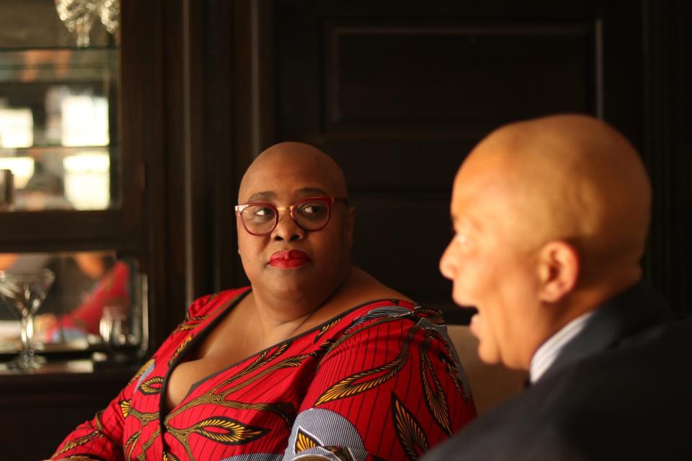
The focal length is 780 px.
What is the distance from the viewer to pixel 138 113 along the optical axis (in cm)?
234

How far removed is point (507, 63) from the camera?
238 cm

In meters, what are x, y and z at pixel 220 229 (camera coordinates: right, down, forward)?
(-0.37, 0.00, 2.30)

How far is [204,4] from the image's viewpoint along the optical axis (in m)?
2.30

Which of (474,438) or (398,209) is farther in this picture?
(398,209)

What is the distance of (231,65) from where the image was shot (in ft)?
7.57

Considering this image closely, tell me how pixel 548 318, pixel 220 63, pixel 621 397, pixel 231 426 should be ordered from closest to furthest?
pixel 621 397
pixel 548 318
pixel 231 426
pixel 220 63

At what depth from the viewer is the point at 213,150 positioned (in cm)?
232

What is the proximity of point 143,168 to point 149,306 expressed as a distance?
412 millimetres

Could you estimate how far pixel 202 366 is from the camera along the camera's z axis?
1.60 meters

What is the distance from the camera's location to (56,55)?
8.04ft

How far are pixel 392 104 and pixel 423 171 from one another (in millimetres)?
222

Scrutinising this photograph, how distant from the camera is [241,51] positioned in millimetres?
2316

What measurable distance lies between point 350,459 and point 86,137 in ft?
5.33

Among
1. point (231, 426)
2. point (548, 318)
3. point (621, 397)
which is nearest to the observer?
point (621, 397)

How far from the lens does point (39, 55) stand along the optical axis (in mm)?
2443

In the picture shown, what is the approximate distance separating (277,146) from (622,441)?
3.82ft

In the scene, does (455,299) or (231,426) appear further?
(231,426)

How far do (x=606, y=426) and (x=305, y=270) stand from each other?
103 cm

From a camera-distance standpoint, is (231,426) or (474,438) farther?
(231,426)

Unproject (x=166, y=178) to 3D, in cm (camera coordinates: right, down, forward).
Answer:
(-54, -16, 234)

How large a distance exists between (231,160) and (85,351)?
0.77 metres

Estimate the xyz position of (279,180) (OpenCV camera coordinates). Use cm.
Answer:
(-13, -10, 155)
